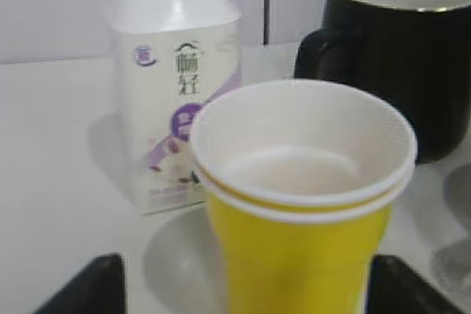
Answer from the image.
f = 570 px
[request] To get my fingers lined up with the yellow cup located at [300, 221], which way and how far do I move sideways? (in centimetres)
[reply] The horizontal offset in the image from the tool tip to the yellow cup located at [300, 221] is 1.7 cm to the right.
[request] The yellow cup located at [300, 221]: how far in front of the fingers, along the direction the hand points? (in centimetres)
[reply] Depth-wise, along the approach, the yellow cup located at [300, 221] lies in front of the fingers by 3.6 cm.
